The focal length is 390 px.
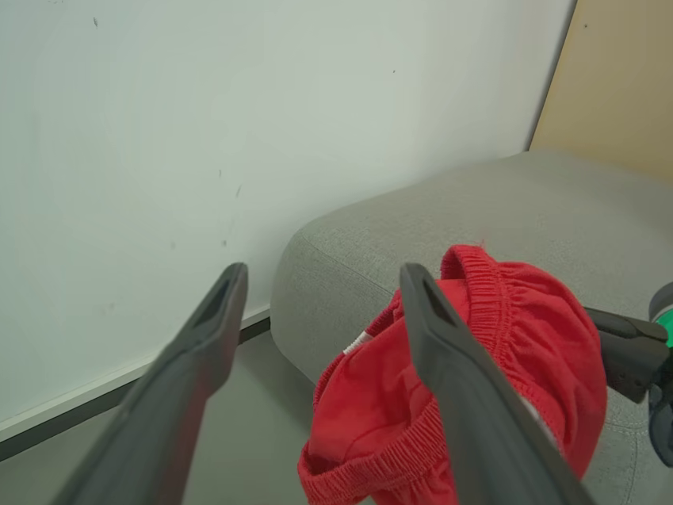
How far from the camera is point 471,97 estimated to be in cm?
106.8

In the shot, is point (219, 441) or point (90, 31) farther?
point (219, 441)

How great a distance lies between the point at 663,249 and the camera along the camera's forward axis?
2.136 ft

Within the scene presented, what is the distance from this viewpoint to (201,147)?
1.894ft

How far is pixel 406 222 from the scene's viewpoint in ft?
2.054

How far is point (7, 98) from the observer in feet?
1.278

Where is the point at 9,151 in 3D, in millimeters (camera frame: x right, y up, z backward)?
(-371, 116, -408)

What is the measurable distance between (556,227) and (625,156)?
739mm

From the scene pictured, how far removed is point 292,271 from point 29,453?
19.64 inches

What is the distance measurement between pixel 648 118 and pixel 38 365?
1546mm

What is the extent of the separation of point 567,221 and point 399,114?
0.422 meters

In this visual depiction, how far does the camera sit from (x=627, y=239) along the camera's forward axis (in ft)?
2.149

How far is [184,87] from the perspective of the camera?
20.62 inches

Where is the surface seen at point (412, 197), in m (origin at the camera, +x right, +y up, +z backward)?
(0.146, 0.105, -0.738)

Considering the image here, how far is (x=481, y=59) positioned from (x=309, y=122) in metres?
0.600

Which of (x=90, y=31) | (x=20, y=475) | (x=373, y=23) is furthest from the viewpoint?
(x=373, y=23)

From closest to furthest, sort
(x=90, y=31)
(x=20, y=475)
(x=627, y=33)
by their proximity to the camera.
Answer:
(x=90, y=31), (x=20, y=475), (x=627, y=33)

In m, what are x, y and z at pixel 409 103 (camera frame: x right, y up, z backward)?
(0.169, 0.343, -0.892)

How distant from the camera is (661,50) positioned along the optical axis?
1.033 meters

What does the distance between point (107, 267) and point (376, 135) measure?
602 millimetres

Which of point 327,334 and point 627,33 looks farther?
point 627,33

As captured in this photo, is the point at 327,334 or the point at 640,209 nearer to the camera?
the point at 327,334

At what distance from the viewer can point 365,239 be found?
58.2 centimetres
